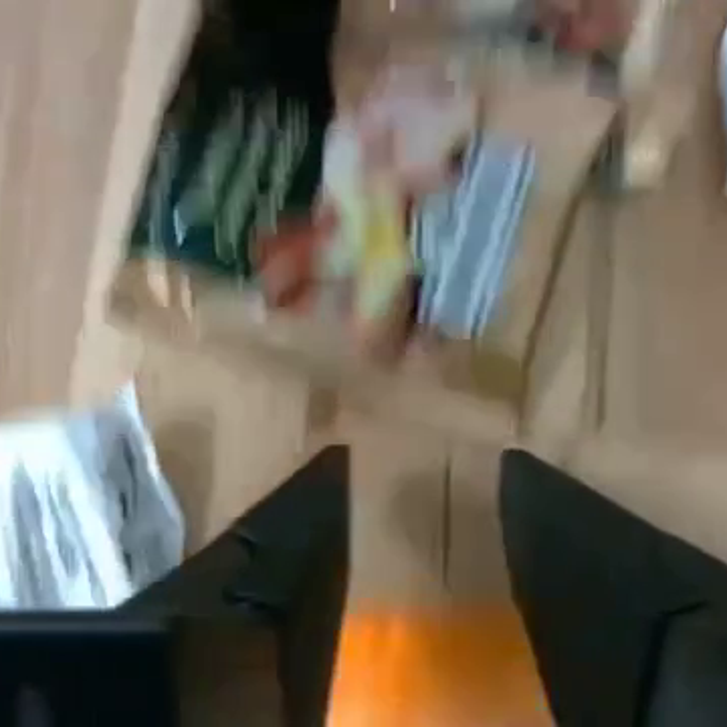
For the tool tip to get to the white Tazo sachet near 21,517, move it seven centimetres left, one centimetre down and zero centimetres forward.
